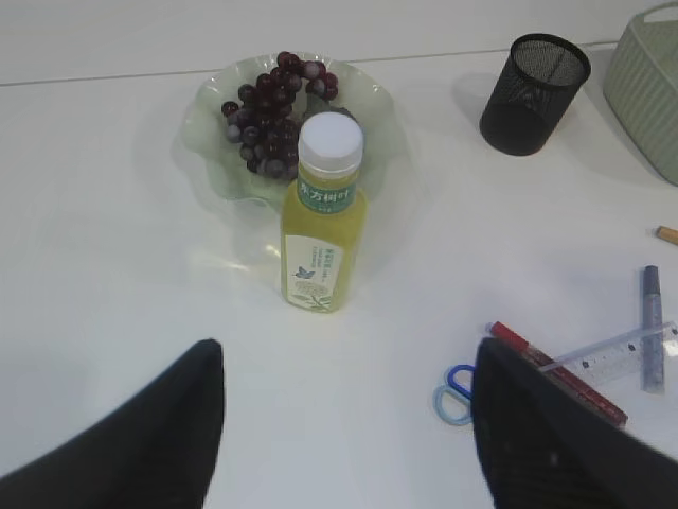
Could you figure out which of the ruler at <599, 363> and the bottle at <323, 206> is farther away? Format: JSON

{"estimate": "ruler"}

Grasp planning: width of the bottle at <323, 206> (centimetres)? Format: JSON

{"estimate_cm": 5.9}

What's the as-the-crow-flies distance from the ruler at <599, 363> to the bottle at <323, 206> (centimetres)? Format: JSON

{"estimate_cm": 29.5}

